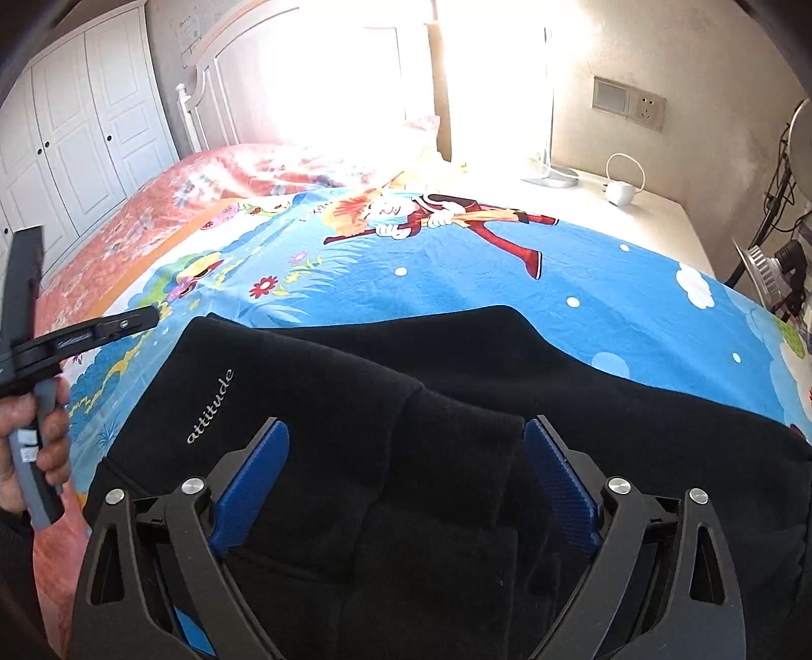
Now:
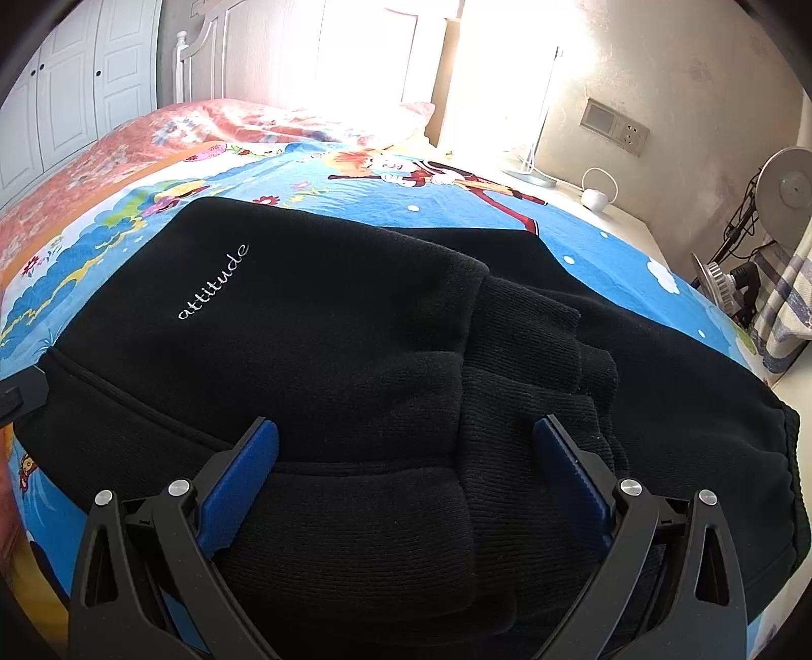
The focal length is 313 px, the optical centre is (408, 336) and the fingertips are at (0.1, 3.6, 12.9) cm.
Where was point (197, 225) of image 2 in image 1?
[197, 347]
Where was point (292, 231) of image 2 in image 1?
[262, 355]
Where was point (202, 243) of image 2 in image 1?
[200, 367]
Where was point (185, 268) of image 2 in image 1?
[193, 388]
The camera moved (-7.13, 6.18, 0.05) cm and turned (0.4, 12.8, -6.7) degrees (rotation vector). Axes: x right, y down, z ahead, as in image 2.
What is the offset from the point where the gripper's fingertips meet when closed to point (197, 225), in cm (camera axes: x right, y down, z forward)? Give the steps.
In image 1: (197, 347)
Lens distortion: too large to triangulate
Estimated depth: about 16.4 cm
Right of the camera: about -14.0 cm
Down from the camera: about -7.4 cm
From the fingertips = (right, down, depth) - fingertips = (-14.0, -7.4, 16.4) - (0.1, 3.6, 12.9) = (-14.1, -11.0, 3.5) cm
Is that point where the fingertips would close? no
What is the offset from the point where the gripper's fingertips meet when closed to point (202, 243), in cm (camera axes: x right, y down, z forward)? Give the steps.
In image 1: (200, 367)
Lens distortion: too large to triangulate
Estimated depth: about 15.7 cm
Right of the camera: about -12.8 cm
Down from the camera: about -5.8 cm
From the fingertips = (right, down, depth) - fingertips = (-12.8, -5.8, 15.7) - (0.1, 3.6, 12.9) = (-12.9, -9.4, 2.8) cm
Is that point where the fingertips would close? no
